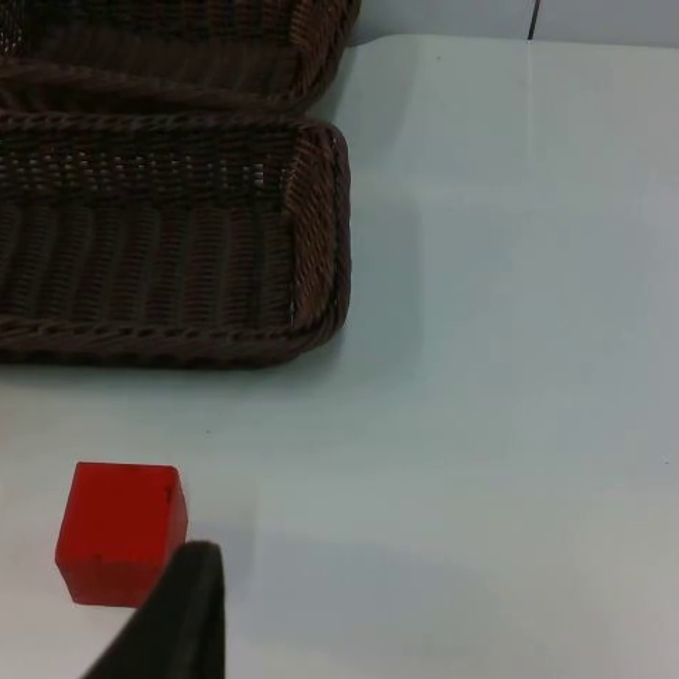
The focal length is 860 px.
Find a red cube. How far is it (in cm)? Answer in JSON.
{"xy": [126, 512], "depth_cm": 38.4}
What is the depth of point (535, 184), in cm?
59.5
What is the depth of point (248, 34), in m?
0.697
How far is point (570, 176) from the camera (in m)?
0.599
